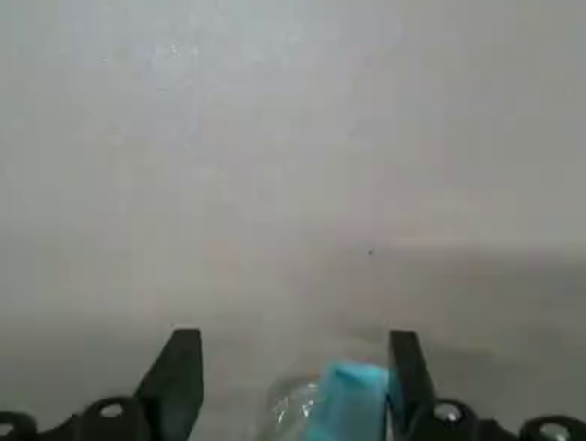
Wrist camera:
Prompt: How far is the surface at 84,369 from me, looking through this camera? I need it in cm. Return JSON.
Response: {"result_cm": 26.9}

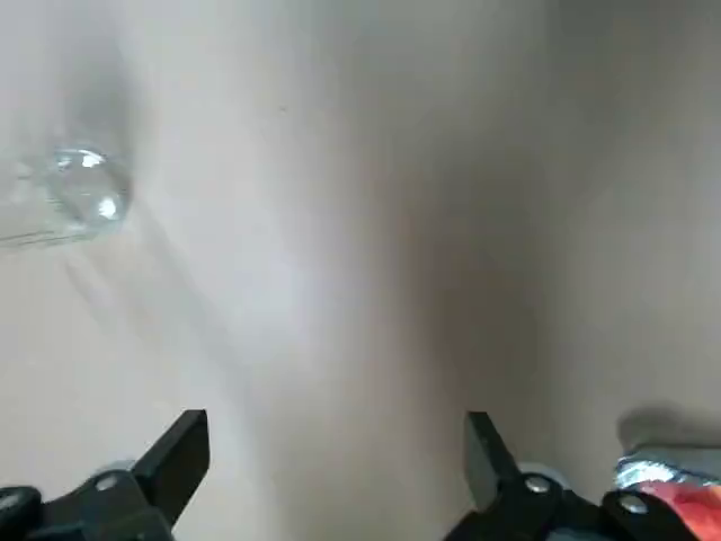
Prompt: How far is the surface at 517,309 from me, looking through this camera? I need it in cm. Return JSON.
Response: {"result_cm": 35.6}

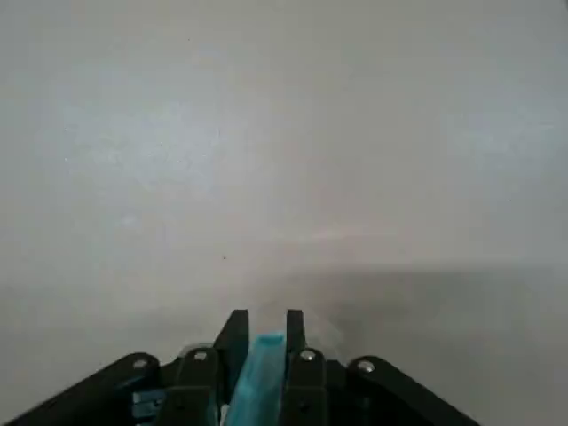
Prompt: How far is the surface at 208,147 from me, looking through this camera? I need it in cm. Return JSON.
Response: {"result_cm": 25.6}

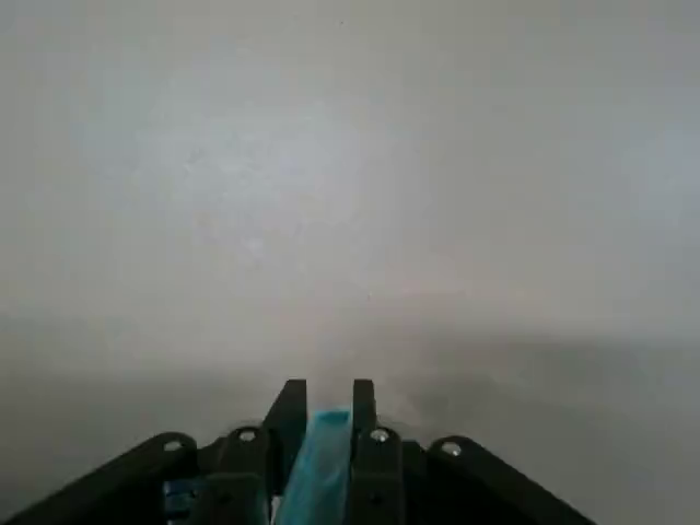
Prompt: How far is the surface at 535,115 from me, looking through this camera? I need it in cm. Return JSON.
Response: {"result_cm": 24.3}

